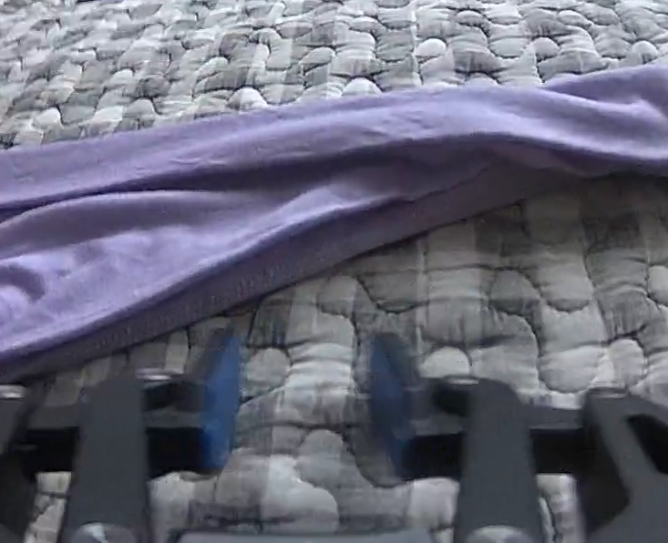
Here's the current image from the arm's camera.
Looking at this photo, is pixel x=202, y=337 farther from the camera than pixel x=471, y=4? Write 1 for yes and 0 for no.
0
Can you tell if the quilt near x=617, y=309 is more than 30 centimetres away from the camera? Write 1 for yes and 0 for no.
0
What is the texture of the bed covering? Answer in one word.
Quilted
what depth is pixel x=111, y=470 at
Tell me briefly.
Pixel x=111, y=470 sits about 7.2 centimetres away.
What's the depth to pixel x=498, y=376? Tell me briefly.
Close to 16.7 centimetres.
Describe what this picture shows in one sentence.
A robot gripper with blue-padded fingers is positioned over a grey and white quilted bedspread with a length of purple fabric lying across it.
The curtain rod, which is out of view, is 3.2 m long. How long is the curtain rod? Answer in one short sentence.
The curtain rod is 3.2 m long.
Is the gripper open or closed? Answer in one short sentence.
The gripper is open.
